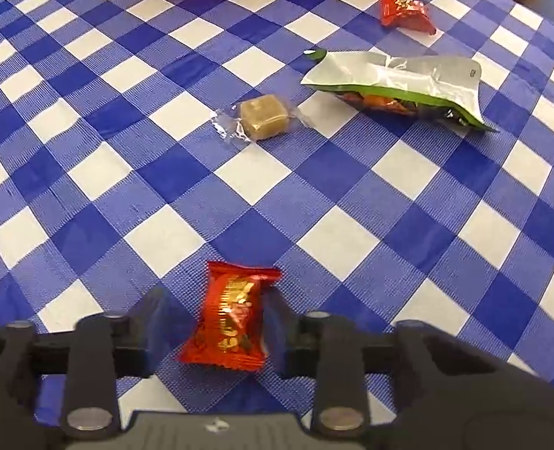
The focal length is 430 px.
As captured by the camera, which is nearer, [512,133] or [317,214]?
[317,214]

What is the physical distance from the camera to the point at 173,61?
0.25m

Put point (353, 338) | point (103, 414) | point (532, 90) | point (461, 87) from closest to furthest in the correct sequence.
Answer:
1. point (103, 414)
2. point (353, 338)
3. point (461, 87)
4. point (532, 90)

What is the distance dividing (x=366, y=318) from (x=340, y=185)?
2.64 inches

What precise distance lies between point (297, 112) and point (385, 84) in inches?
2.02

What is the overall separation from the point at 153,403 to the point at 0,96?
0.738 feet

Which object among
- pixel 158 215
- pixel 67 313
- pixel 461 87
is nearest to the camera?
pixel 67 313

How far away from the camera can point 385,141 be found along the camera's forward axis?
0.732 feet

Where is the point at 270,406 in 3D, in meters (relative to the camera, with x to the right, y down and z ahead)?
(-0.001, 0.071, 0.157)

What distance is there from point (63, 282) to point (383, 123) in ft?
0.61

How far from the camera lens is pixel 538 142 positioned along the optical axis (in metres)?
0.23

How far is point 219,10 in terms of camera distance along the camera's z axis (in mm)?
279

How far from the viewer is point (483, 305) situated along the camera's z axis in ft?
0.59

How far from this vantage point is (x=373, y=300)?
7.12 inches

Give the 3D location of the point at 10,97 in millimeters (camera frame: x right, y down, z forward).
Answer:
(-176, -84, 237)

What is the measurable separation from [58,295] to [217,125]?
119 millimetres

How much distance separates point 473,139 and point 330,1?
5.84 inches

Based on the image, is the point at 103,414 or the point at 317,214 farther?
the point at 317,214

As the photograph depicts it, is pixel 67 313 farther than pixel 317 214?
No

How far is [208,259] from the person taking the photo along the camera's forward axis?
0.19m

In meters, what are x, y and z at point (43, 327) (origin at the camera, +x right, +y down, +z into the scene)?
(-0.102, 0.048, 0.168)

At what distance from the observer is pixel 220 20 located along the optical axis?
0.898 ft

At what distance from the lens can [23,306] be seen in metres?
0.17
